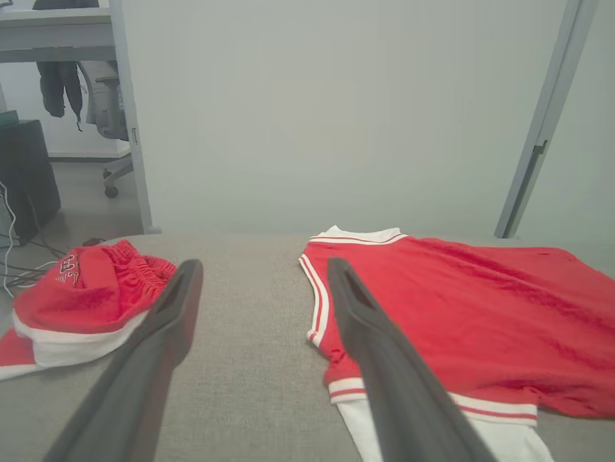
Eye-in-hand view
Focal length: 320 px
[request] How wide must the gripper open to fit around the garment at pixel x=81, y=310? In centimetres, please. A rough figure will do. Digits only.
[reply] 9
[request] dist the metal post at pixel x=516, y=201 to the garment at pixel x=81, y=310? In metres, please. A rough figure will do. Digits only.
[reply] 1.02
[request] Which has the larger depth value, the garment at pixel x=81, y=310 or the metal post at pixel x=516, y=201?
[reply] metal post
